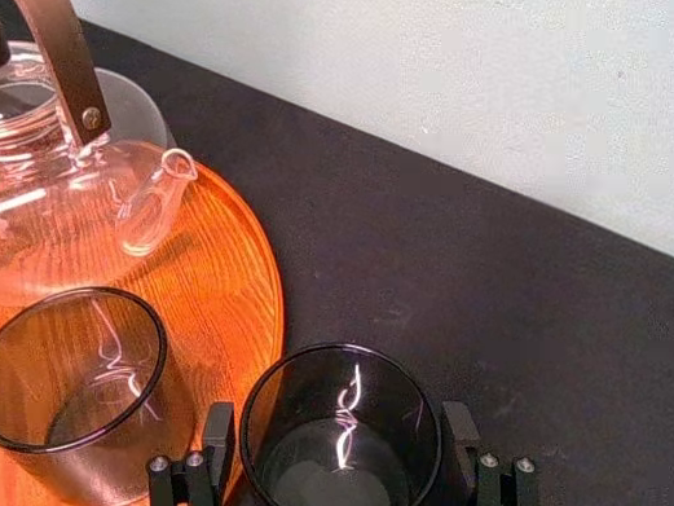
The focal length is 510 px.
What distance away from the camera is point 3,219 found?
0.22m

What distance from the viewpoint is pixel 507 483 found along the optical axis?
5.78 inches

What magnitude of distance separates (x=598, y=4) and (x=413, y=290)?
17.2 cm

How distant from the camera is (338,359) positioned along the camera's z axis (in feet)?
0.61

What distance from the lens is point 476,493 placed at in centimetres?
14.5

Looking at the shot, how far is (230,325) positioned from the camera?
10.11 inches

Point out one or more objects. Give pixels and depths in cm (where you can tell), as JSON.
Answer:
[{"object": "tray", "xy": [225, 271], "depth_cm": 28.3}, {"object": "black worktop", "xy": [524, 321], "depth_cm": 26.6}, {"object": "smoked glass", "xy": [340, 473]}]

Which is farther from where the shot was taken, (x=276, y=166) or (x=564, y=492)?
(x=276, y=166)

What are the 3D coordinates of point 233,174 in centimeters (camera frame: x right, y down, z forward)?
(-7.2, -5.5, 35.2)

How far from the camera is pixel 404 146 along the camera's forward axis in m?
0.39

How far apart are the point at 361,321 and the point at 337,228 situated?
72mm

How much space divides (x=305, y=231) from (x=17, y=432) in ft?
0.60

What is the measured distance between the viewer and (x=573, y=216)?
0.32m

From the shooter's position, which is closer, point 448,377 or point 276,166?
point 448,377

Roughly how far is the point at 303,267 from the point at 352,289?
0.105 ft

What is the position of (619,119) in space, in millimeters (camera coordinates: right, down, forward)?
(156, -74, 287)

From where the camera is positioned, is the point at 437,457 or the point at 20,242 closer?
the point at 437,457

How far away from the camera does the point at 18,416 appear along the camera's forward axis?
7.39 inches
